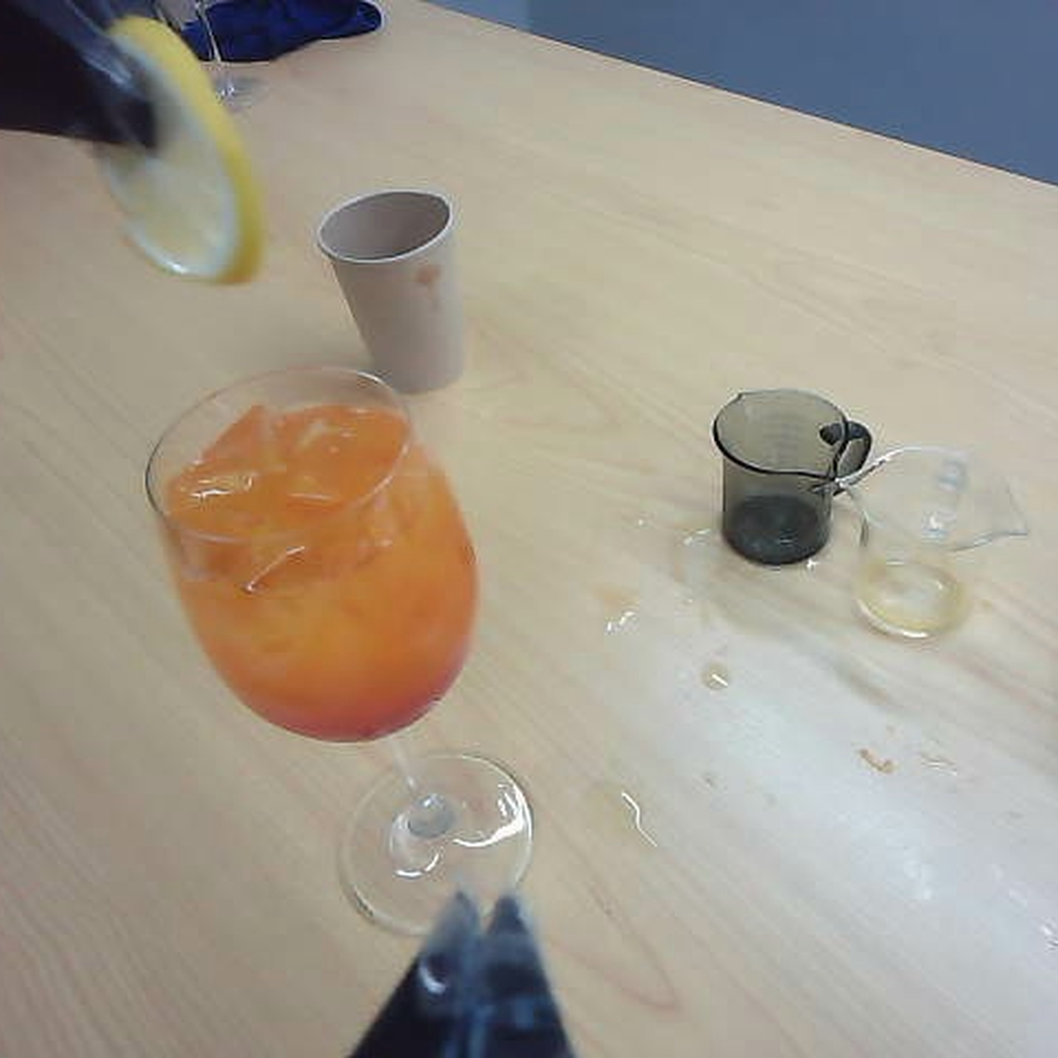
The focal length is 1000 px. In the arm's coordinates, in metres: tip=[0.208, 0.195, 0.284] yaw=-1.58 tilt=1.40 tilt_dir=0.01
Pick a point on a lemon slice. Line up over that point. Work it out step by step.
Lemon slice: at (188, 197)
Spot straight below the gripper: below the picture
Gap right in the picture: about -0.073 m
Gap up in the picture: about 0.148 m
Picture right, in the arm's axes = (cos(yaw), sin(yaw)) = (cos(-1.58), sin(-1.58)) = (-0.009, -1.000)
Picture up, in the arm's axes = (-sin(yaw), cos(yaw)) = (1.000, -0.009)
Move = gap right * picture right + gap up * picture up = -0.073 * (-0.009, -1.000) + 0.148 * (1.000, -0.009) = (0.149, 0.072) m
Target = tip + move = (0.208, 0.195) + (0.149, 0.072) = (0.357, 0.267) m
Distance to move = sqrt(0.149^2 + 0.072^2) = 0.165 m
Lined up before the move (within 0.02 m)? 0.165 >= 0.02, so no
